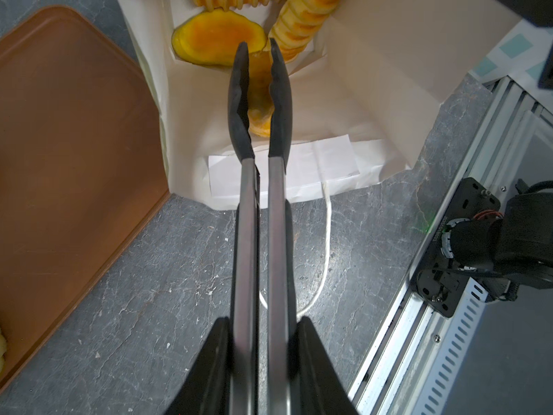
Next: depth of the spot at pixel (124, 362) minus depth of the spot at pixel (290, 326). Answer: roughly 18.7 cm
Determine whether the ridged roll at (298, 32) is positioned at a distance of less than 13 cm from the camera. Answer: nope
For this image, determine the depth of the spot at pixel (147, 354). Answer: roughly 26.7 cm
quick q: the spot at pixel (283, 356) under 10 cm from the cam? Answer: yep
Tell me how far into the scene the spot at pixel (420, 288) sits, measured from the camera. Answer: roughly 34.5 cm
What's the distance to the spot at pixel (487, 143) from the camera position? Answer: roughly 41.5 cm
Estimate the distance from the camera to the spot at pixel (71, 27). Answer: roughly 28.0 cm
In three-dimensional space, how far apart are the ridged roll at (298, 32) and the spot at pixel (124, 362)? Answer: roughly 39.4 cm
